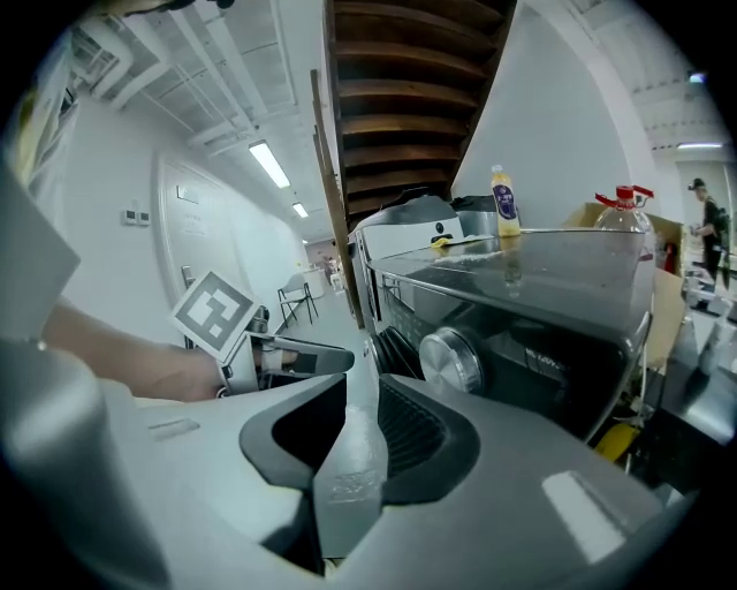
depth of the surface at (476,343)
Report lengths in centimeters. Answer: 10 cm
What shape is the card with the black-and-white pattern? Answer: Square
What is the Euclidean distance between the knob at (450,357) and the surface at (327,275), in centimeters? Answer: 427 cm
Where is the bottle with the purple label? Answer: It is standing on top of the dark, glossy appliance.
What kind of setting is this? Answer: An indoor room with white walls
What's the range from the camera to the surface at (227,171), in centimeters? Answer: 164 cm
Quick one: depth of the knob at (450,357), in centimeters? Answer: 11 cm
